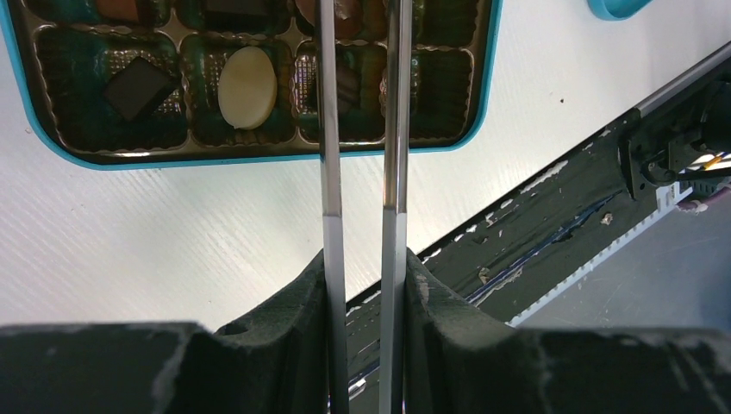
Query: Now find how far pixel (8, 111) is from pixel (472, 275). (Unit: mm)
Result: The distance of pixel (472, 275) from pixel (8, 111) is about 295 millimetres.
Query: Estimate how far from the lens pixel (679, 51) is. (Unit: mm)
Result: Pixel (679, 51) appears at a camera distance of 296 millimetres.
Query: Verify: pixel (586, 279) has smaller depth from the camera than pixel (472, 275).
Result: no
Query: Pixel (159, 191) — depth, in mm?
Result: The picture puts pixel (159, 191) at a depth of 197 millimetres.
